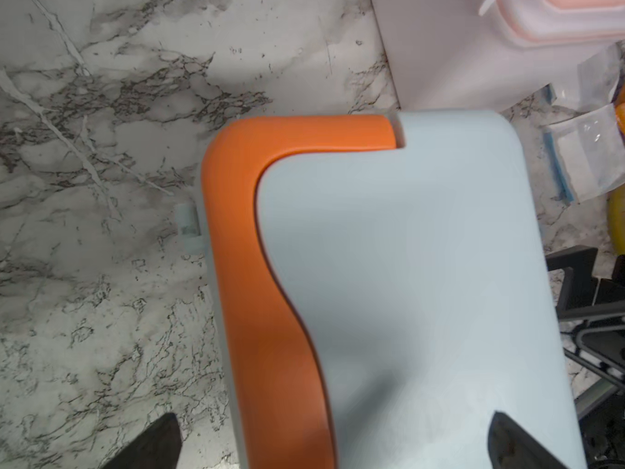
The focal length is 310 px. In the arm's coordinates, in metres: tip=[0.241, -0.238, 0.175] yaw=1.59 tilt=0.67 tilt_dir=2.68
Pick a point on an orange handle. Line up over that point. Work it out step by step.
Orange handle: pixel (259, 283)
Spot straight below the gripper: (312, 410)
Error right in the picture: about -0.019 m
Error up in the picture: about 0.041 m
Picture right, in the arm's axes = (cos(yaw), sin(yaw)) = (cos(1.59), sin(1.59)) = (-0.019, 1.000)
Picture up, in the arm's axes = (-sin(yaw), cos(yaw)) = (-1.000, -0.019)
Move = error right * picture right + error up * picture up = -0.019 * (-0.019, 1.000) + 0.041 * (-1.000, -0.019) = (-0.041, -0.020) m
Target = tip + move = (0.241, -0.238) + (-0.041, -0.020) = (0.200, -0.258) m
Length of the move = sqrt((-0.041)^2 + (-0.020)^2) = 0.046 m
Already lined up (within 0.02 m)? 0.046 >= 0.02, so no
